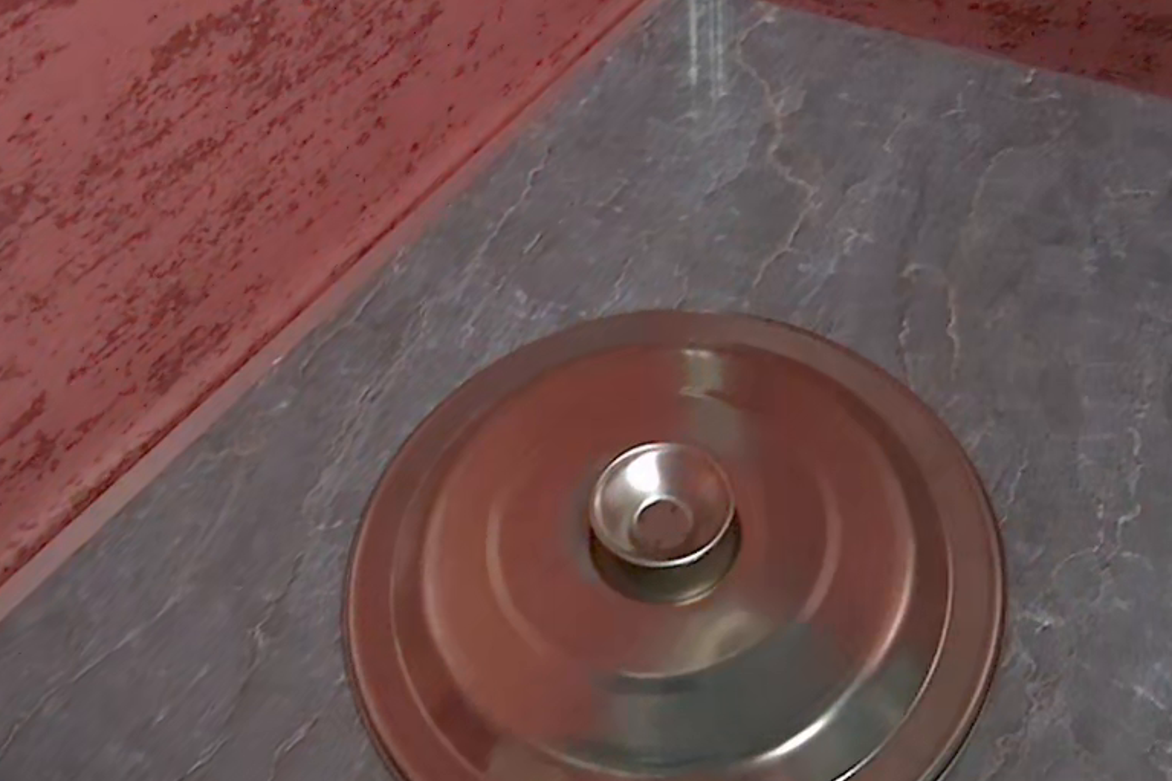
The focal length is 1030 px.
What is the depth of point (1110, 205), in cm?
51.9
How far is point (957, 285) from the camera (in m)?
0.500
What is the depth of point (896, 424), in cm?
44.8
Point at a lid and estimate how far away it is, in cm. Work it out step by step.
Position in the image: (677, 601)
Edges: (366, 718), (976, 476)
Size in the image = sqrt((976 - 366)^2 + (718 - 476)^2) = 656 px
Real size: about 26.2 cm
Distance from the camera = focal length * real size / size in the image = 1030 * 26.2 / 656 = 41.1 cm
